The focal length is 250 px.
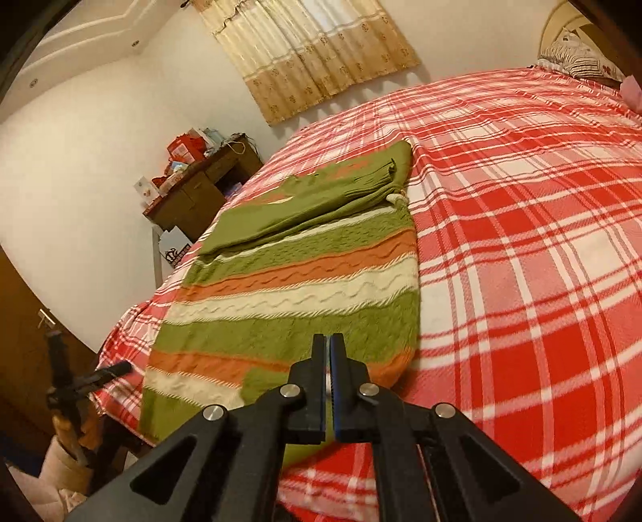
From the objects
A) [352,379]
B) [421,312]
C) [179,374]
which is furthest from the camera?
[179,374]

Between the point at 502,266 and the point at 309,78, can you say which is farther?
the point at 309,78

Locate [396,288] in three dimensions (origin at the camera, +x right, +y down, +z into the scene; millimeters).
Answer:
(58, 10, 190)

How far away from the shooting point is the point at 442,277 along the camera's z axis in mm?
177

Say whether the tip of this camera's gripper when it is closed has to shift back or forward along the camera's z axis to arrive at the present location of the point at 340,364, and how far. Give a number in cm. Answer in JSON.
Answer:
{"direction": "back", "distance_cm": 3.3}

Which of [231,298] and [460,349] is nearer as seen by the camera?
[460,349]

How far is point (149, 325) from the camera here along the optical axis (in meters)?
0.411

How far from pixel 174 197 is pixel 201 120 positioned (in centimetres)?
128.3

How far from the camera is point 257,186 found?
2.179ft

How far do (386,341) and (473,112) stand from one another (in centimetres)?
55.1

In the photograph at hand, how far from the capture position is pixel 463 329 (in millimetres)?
141

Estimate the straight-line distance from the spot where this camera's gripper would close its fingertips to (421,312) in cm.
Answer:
8.1

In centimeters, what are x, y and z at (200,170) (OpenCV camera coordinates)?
(-97.7, -83.8, 165.1)

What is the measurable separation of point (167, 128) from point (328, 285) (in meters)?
2.801

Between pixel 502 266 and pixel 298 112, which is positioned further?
pixel 298 112

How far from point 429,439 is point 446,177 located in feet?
0.979

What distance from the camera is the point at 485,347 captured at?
0.124 metres

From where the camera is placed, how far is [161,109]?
5.816 ft

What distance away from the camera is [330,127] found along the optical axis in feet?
3.016

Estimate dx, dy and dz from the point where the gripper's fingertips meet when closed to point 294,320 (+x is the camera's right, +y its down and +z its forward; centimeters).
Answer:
(-2.8, 0.5, 10.0)

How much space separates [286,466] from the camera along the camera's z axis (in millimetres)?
140

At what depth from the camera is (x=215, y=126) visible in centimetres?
215.2

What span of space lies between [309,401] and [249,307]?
8.45 inches

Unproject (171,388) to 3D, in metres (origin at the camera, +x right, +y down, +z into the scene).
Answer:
(-0.207, 0.152, 0.264)

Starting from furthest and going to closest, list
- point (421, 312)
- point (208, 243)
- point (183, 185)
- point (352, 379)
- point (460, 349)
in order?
point (183, 185), point (208, 243), point (421, 312), point (460, 349), point (352, 379)

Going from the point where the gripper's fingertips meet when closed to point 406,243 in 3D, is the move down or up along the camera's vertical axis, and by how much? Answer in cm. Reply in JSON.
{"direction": "up", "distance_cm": 6.6}

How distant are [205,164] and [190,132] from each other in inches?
25.91
